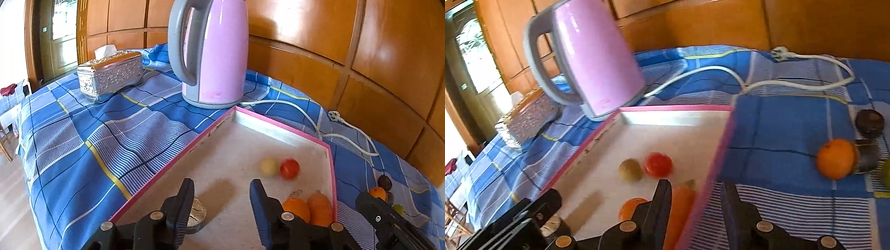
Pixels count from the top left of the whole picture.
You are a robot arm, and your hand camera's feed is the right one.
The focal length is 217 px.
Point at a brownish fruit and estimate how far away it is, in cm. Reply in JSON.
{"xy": [631, 169], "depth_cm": 22.4}
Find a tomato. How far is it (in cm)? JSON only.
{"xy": [658, 164], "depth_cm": 22.0}
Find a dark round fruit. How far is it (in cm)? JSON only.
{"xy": [870, 121], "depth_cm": 19.0}
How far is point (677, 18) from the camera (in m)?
0.446
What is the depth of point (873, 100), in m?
0.230
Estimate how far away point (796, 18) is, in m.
0.354
